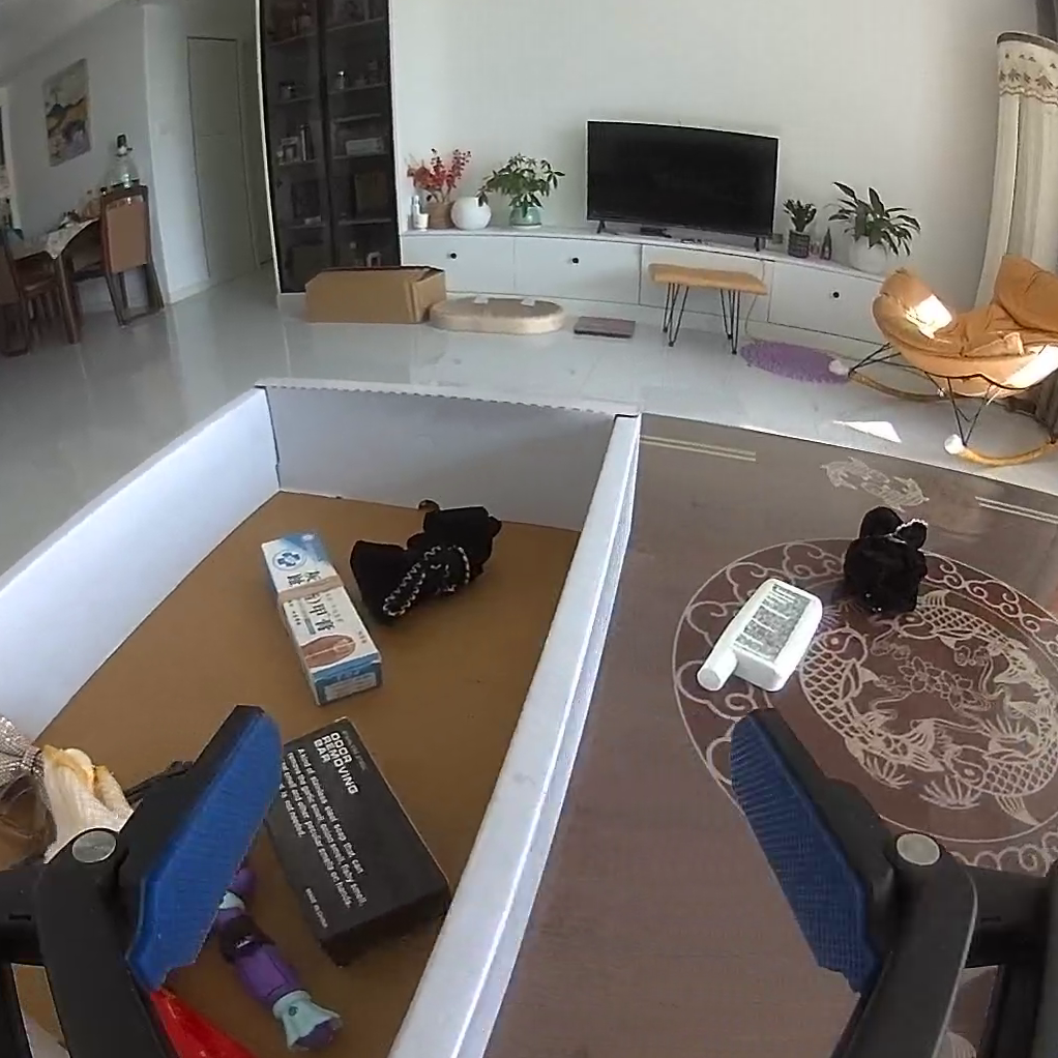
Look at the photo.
Query: Moving the cream knitted toy away from the photo's centre by pulling: which side is the puller on, right or left?
A. left B. right
Result: A. left
Query: For the cream knitted toy and the black scrunchie to be equally far from the camera by moving only the cream knitted toy, should the cream knitted toy go toward the camera or away from the camera?
A. away from the camera B. toward the camera
Result: A. away from the camera
Query: If a curtain were drawn across the photo starting from the left edge, would the black scrunchie be hidden before the centre is?
A. yes B. no
Result: B. no
Query: Suppose the frame were flipped horizontally; would the cream knitted toy then be rightward of the black scrunchie?
A. no B. yes
Result: B. yes
